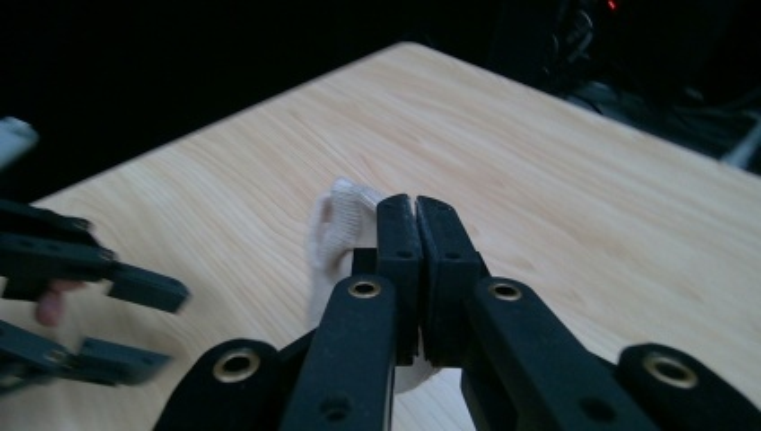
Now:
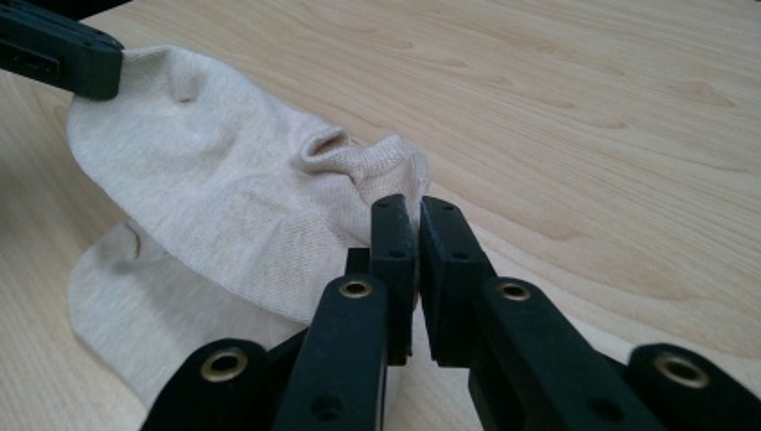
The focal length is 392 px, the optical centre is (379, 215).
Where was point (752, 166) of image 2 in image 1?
out of view
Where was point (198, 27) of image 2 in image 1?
[259, 178]
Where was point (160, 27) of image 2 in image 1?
[221, 174]
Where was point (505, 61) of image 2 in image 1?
[574, 268]
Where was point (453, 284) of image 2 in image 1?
on the gripper
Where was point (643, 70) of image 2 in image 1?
[721, 298]
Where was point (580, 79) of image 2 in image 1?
[655, 304]
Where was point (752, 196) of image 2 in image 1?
out of view
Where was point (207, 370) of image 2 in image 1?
on the gripper
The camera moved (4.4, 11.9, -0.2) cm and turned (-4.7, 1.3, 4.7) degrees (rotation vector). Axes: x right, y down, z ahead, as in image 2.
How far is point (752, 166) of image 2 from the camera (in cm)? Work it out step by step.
Match in image 1: out of view, so can't triangulate
Depth by eye ≈ 21.4 cm
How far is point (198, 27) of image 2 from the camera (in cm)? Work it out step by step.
Match in image 1: (259, 178)
Lens distortion: small
With the camera's turn undone = (259, 178) rotated by (4.7, -1.3, -4.7) degrees = (244, 155)
Parallax in y = 155 - 27 = 128 px
Pixels from centre = 155 - 215 = -60 px
Depth = (focal length × move down - pixels from centre × move ahead) / parallax = (392 × 11.9 - (-60) × (-0.2)) / 128 = (4664.8 - 12) / 128 = 4652.8 / 128 = 36.4 cm
